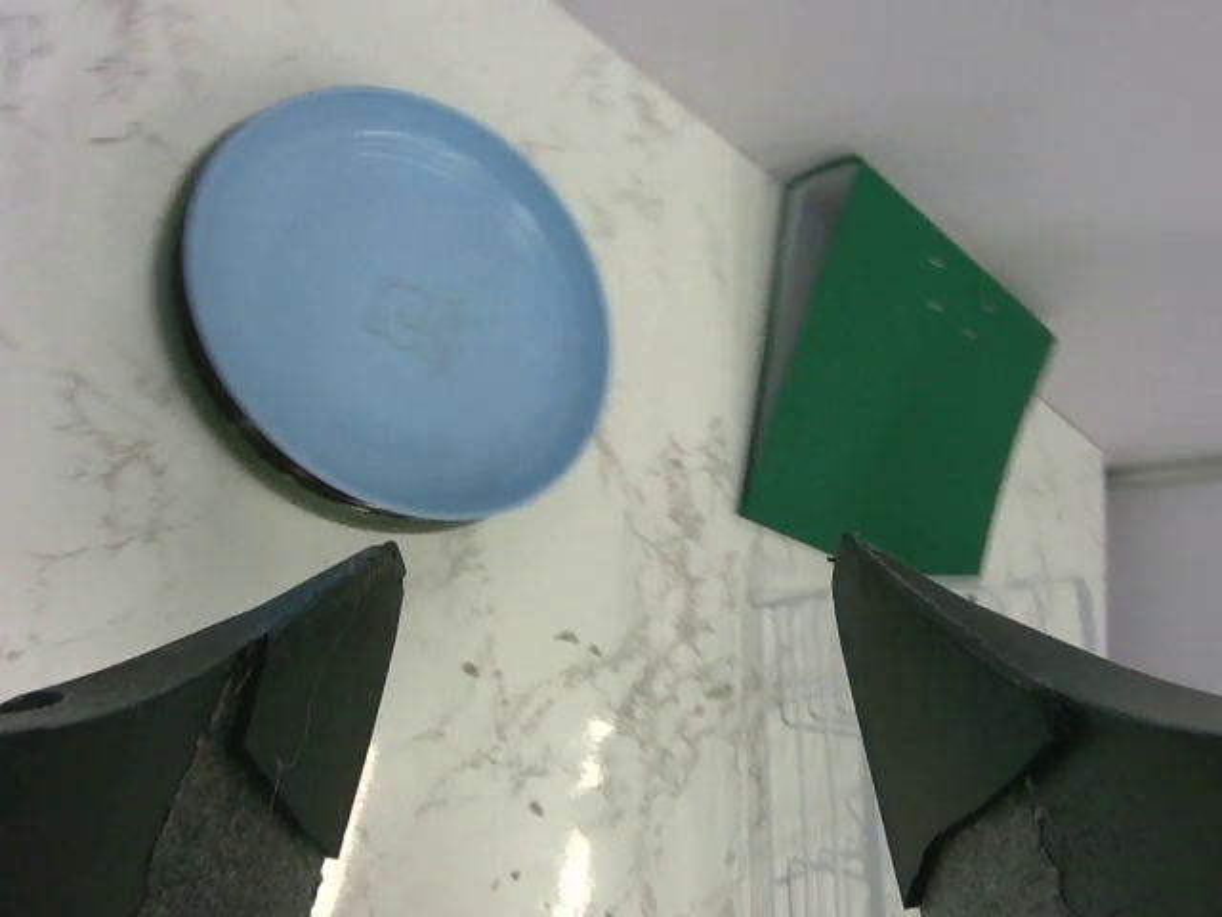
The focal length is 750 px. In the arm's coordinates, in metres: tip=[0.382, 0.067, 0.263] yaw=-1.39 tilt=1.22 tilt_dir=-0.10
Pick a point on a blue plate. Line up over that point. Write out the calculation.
Blue plate: at (396, 304)
Spot straight below the gripper: (298, 607)
Gap right in the picture ≈ 0.018 m
Gap up in the picture ≈ 0.138 m
Picture right, in the arm's axes = (cos(yaw), sin(yaw)) = (cos(-1.39), sin(-1.39)) = (0.180, -0.984)
Picture up, in the arm's axes = (-sin(yaw), cos(yaw)) = (0.984, 0.180)
Move = gap right · picture right + gap up · picture up = 0.018 · (0.180, -0.984) + 0.138 · (0.984, 0.180) = (0.139, 0.007) m
Goal = tip + move = (0.382, 0.067) + (0.139, 0.007) = (0.521, 0.074) m
Distance to move = √(0.139² + 0.007²) = 0.139 m
Lined up already (within 0.02 m)? 0.139 ≥ 0.02, so no
